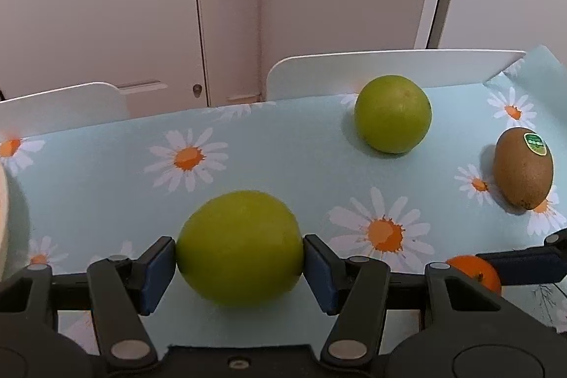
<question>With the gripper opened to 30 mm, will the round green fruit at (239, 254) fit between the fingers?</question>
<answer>no</answer>
